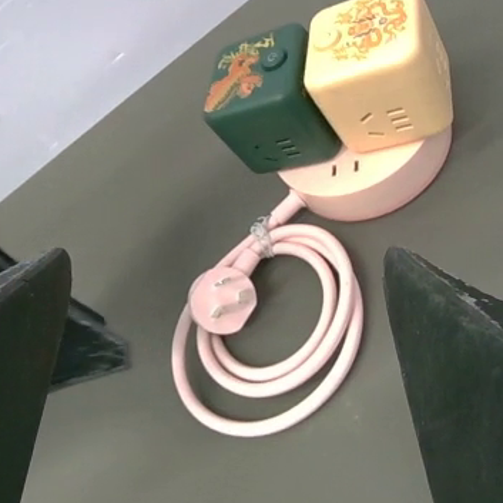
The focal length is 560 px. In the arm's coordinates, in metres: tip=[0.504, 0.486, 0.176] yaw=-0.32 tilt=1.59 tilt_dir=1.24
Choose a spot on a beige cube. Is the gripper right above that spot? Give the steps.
Beige cube: pixel (378, 63)
Spot straight below the gripper: (394, 418)
Gap right in the image ≈ 0.045 m (measured parallel to the ground, though from here the point appears left of the landing spot)
Gap up in the image ≈ 0.119 m
Image right, in the arm's axes = (cos(yaw), sin(yaw)) = (cos(-0.32), sin(-0.32)) = (0.949, -0.315)
Image up, in the arm's axes = (-sin(yaw), cos(yaw)) = (0.315, 0.949)
Move = gap right × image right + gap up × image up = 0.045 × (0.949, -0.315) + 0.119 × (0.315, 0.949) = (0.080, 0.099) m
New position = tip + move = (0.504, 0.486) + (0.080, 0.099) = (0.584, 0.585) m
Length of the move = √(0.080² + 0.099²) = 0.127 m
Lined up (within 0.02 m)? 0.127 ≥ 0.02, so no
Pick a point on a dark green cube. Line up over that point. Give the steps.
Dark green cube: pixel (258, 107)
Spot straight below the gripper: (394, 418)
Gap right in the image ≈ -0.017 m
Gap up in the image ≈ 0.129 m
Image right, in the arm's axes = (cos(yaw), sin(yaw)) = (cos(-0.32), sin(-0.32)) = (0.949, -0.315)
Image up, in the arm's axes = (-sin(yaw), cos(yaw)) = (0.315, 0.949)
Move = gap right × image right + gap up × image up = -0.017 × (0.949, -0.315) + 0.129 × (0.315, 0.949) = (0.025, 0.128) m
New position = tip + move = (0.504, 0.486) + (0.025, 0.128) = (0.529, 0.614) m
Length of the move = √(0.025² + 0.128²) = 0.130 m
Lined up to begin with (within 0.02 m)? 0.130 ≥ 0.02, so no
